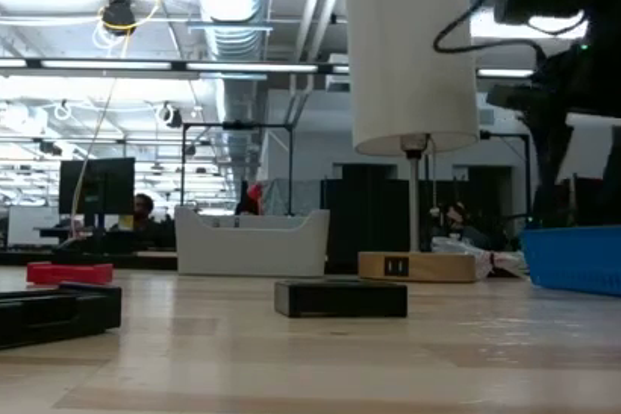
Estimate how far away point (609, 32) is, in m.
0.409
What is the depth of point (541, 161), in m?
0.466
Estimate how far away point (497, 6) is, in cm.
45.1
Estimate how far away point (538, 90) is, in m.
0.424
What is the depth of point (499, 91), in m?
0.440
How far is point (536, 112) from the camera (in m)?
0.425
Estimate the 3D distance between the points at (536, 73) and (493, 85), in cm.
6.4
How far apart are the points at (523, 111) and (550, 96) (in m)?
0.024
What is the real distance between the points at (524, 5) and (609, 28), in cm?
6.9
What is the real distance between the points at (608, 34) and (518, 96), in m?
0.084
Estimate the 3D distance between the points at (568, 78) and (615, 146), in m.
0.078
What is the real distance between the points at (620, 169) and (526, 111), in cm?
11.2
